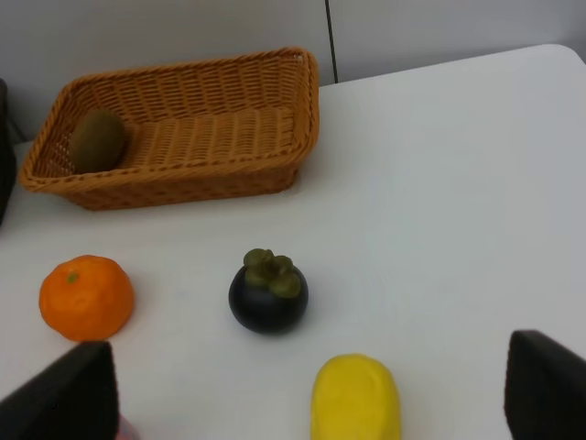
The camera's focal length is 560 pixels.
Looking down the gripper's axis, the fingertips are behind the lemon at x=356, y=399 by 16.7cm.
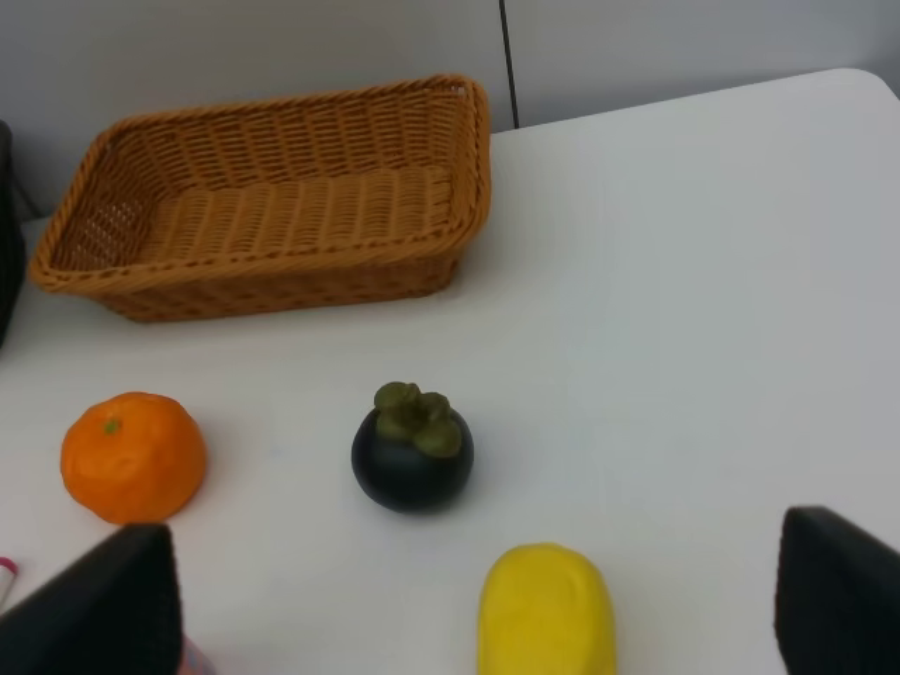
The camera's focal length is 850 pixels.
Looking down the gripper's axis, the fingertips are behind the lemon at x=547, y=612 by 16.7cm.
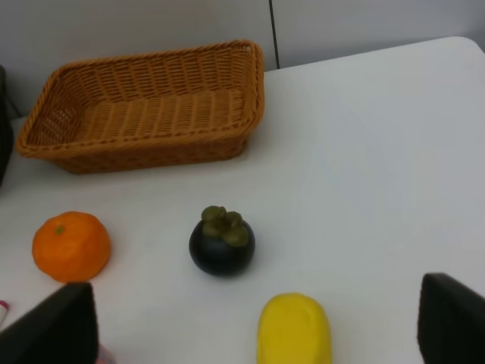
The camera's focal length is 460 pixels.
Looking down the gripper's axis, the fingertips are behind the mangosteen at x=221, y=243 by 25.9cm.
